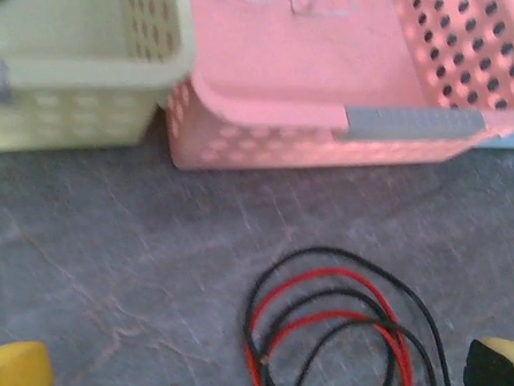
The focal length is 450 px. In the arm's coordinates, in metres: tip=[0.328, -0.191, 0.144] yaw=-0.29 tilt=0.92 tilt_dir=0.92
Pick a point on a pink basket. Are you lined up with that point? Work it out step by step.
Pink basket: pixel (433, 70)
Spot straight below the gripper: (140, 373)
Offset right in the picture ≈ 0.185 m
Offset up in the picture ≈ 0.198 m
Picture right, in the arm's axes = (cos(yaw), sin(yaw)) = (cos(-0.29), sin(-0.29)) = (0.958, -0.286)
Picture up, in the arm's axes = (-sin(yaw), cos(yaw)) = (0.286, 0.958)
Move = offset right × picture right + offset up × picture up = 0.185 × (0.958, -0.286) + 0.198 × (0.286, 0.958) = (0.234, 0.137) m
Goal = tip + move = (0.328, -0.191) + (0.234, 0.137) = (0.562, -0.054) m
Distance to move = √(0.234² + 0.137²) = 0.271 m
Lined up (within 0.02 m)? 0.271 ≥ 0.02, so no
